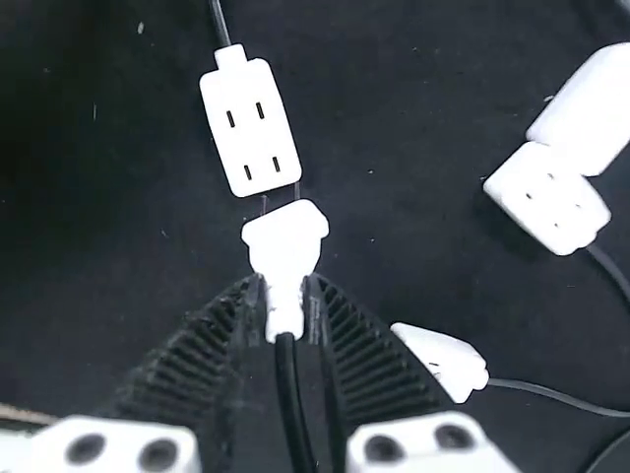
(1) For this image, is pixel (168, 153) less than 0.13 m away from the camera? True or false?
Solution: false
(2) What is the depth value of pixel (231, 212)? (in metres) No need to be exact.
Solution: about 0.20 m
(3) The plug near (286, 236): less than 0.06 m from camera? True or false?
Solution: false
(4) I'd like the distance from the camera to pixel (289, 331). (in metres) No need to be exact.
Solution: about 0.12 m
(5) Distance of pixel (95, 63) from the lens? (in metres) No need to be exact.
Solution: about 0.18 m
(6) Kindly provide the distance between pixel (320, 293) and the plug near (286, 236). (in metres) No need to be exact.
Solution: about 0.02 m
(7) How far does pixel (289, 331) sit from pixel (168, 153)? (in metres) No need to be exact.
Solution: about 0.11 m
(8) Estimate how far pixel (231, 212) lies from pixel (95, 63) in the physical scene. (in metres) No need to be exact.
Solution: about 0.08 m
